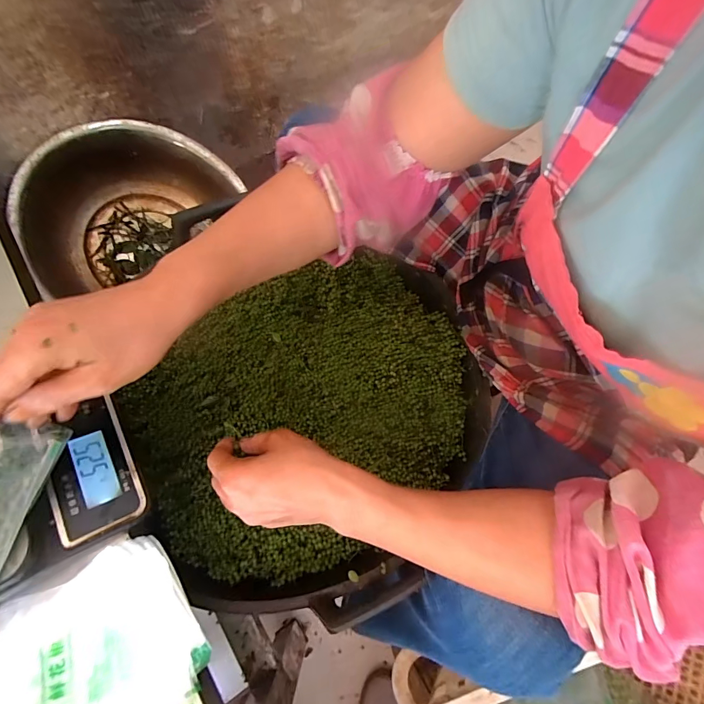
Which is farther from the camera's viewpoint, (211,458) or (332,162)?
(211,458)

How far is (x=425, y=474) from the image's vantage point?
1.527 ft

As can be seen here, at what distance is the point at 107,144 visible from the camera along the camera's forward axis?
0.582 metres

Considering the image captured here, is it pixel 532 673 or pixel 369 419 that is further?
pixel 369 419

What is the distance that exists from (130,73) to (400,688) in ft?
2.837

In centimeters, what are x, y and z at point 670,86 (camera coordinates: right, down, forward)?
(13.8, -11.6, 16.5)

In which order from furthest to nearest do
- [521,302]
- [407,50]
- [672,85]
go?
1. [407,50]
2. [521,302]
3. [672,85]

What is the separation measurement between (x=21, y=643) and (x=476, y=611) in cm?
34.3

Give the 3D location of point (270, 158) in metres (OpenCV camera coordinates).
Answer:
(-0.169, -0.399, 0.785)

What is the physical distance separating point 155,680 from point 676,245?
43.6cm

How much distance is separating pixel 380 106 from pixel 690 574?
0.338 m

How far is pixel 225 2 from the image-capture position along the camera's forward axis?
1.754ft

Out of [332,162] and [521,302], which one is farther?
[521,302]

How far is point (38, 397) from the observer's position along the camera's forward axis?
0.238 meters

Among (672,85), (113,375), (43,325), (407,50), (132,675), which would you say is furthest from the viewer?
(407,50)

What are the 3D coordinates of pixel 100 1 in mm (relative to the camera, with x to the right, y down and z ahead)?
(-308, -429, 465)

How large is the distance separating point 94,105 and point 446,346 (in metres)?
0.606

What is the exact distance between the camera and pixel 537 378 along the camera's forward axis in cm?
39.4

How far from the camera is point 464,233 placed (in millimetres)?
483

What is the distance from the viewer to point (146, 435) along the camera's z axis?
48.6 cm

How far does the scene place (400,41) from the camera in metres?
0.754

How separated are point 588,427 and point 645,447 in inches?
2.41

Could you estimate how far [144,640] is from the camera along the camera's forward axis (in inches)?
11.32
